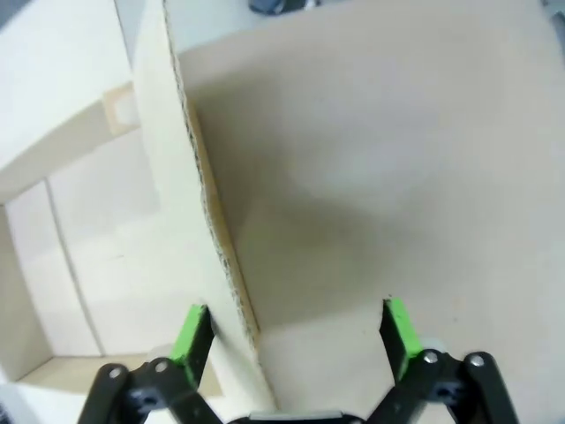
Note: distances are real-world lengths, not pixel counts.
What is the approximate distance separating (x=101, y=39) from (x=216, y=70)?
0.122 m

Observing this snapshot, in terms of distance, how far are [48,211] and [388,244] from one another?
401 mm

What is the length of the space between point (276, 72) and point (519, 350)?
391 millimetres

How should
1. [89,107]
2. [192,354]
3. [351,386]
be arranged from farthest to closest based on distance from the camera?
[351,386], [89,107], [192,354]

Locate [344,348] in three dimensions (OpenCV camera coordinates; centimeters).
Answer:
(6.1, 12.8, 29.6)

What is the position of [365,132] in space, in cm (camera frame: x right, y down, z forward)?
(7.2, -7.7, 26.9)

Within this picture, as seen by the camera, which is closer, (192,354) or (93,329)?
(192,354)

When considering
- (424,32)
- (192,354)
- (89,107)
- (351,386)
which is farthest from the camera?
(351,386)

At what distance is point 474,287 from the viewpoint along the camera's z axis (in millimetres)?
269

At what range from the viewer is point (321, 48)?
26.5 centimetres

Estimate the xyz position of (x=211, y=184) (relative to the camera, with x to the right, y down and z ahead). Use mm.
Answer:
(-67, -33, 290)

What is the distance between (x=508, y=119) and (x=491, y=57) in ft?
0.212

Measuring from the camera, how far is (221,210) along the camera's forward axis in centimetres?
29.6

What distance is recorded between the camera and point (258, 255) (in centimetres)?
29.7

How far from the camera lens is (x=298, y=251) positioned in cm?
29.1

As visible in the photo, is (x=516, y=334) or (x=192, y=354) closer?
(x=192, y=354)

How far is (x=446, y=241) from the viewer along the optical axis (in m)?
0.269

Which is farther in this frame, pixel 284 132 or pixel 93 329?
pixel 93 329

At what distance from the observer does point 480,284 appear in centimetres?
26.8

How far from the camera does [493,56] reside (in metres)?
0.239

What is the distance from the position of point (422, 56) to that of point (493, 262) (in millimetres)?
209

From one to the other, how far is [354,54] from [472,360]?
0.870ft

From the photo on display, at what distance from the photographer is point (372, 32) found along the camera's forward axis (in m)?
0.256
